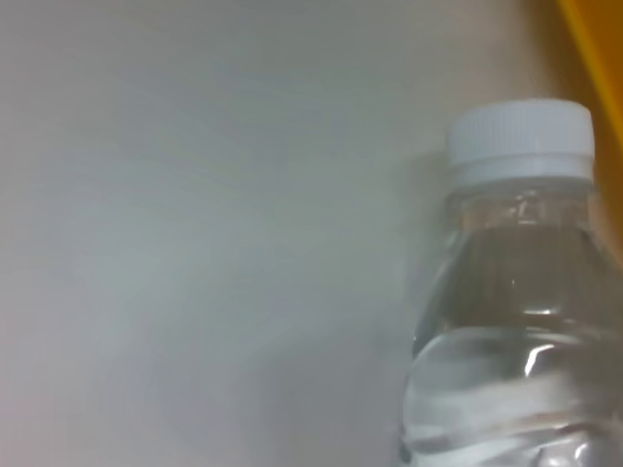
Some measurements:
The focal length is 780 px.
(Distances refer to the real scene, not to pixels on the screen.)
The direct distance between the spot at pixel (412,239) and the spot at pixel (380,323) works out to 23 mm.
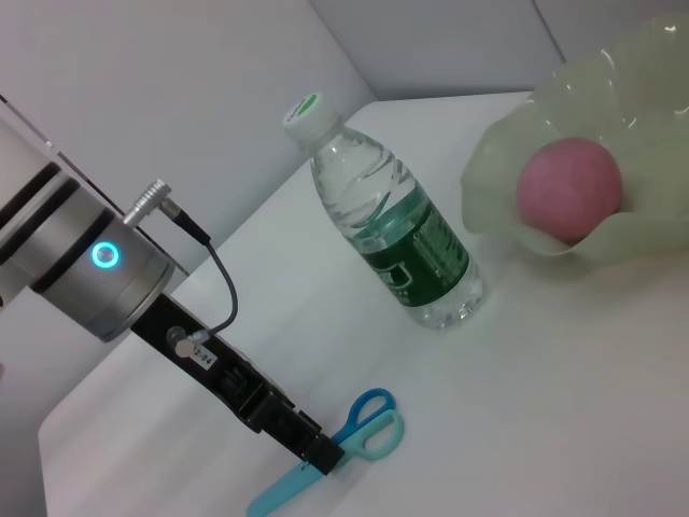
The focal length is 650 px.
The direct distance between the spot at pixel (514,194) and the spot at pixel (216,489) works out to 302 mm.
